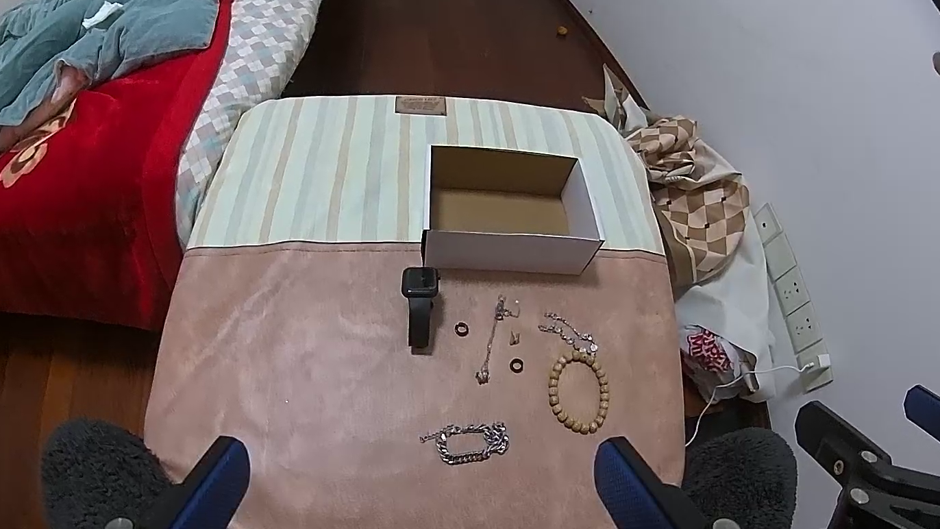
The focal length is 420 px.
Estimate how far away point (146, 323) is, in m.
0.65
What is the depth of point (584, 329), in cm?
42.7
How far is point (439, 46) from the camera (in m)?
1.41
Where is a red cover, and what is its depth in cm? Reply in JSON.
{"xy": [79, 239], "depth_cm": 48.5}
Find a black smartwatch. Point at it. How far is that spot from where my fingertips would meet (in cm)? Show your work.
Where the fingertips would meet: pixel (418, 426), depth ≈ 13.1 cm
Black smartwatch: pixel (421, 279), depth ≈ 39.3 cm
Ahead = object depth - fingertip depth = 39.3 - 13.1 = 26.2 cm
Right of the fingertips ≈ 0.2 cm
Down from the fingertips ≈ -6.9 cm
Total distance = √(ahead² + right² + down²) = √(26.2² + 0.2² + (-6.9)²) = 27.1 cm
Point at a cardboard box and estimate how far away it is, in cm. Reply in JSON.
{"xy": [505, 211], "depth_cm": 48.7}
